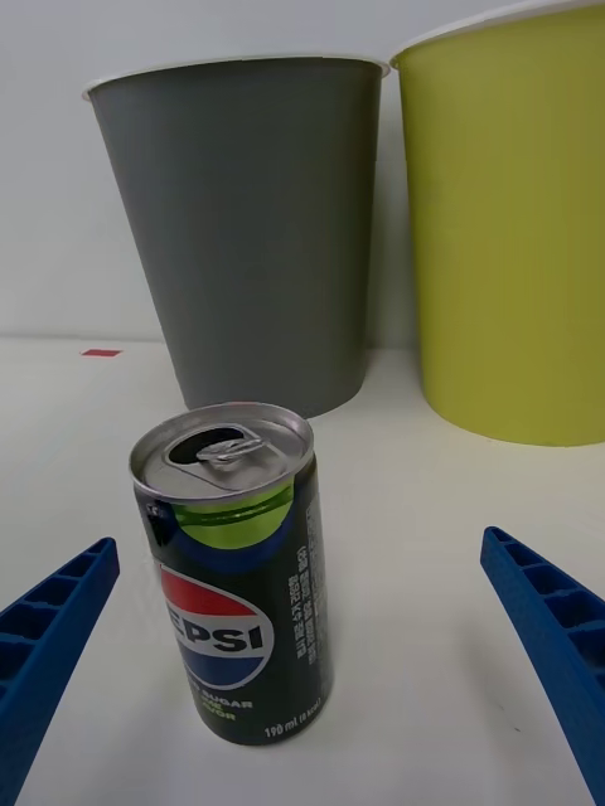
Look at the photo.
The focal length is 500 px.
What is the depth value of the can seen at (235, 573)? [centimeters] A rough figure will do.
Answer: 13 cm
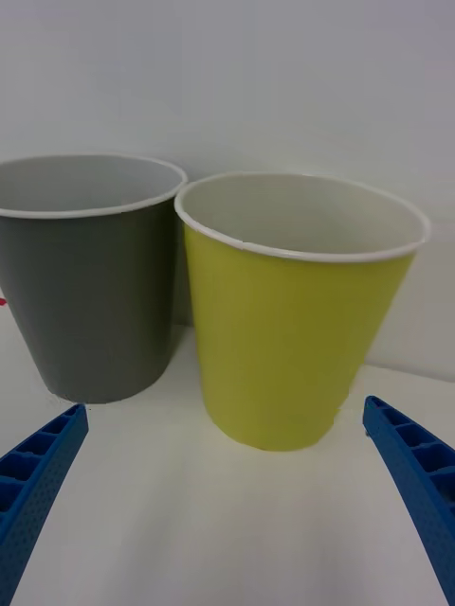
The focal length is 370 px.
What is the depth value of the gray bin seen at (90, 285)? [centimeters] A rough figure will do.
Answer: 32 cm
